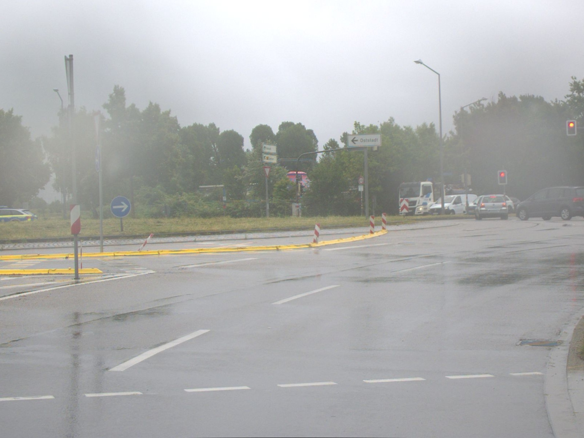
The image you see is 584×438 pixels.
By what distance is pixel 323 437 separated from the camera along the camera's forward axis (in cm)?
773

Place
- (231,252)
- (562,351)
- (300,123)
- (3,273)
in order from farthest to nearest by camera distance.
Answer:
(300,123)
(231,252)
(3,273)
(562,351)

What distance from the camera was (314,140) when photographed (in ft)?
150

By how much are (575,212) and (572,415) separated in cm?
5270

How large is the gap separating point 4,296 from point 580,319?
316 inches

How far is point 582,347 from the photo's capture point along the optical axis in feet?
37.7

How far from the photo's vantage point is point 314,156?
45.7 metres

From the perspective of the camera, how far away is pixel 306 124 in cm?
4563

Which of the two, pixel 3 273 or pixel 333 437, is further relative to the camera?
pixel 3 273

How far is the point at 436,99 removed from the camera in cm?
4513

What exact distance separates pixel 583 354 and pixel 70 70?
11811mm

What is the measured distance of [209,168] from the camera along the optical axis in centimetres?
3538

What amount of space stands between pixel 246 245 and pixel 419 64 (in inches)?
644

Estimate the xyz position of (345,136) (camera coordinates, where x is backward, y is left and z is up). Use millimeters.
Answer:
(-45767, -1957, 3008)

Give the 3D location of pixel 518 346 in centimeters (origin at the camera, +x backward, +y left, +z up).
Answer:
(-1238, -224, -126)

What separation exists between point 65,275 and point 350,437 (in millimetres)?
14478

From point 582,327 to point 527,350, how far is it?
2071mm

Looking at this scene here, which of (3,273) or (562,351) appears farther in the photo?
(3,273)

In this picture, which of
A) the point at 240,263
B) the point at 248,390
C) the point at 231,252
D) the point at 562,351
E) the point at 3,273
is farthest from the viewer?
the point at 231,252

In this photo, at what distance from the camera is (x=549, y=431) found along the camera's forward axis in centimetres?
807

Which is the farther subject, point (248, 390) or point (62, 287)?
point (62, 287)

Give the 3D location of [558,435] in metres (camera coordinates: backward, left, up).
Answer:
(-7.97, -1.70, -1.37)

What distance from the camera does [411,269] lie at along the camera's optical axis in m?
45.4
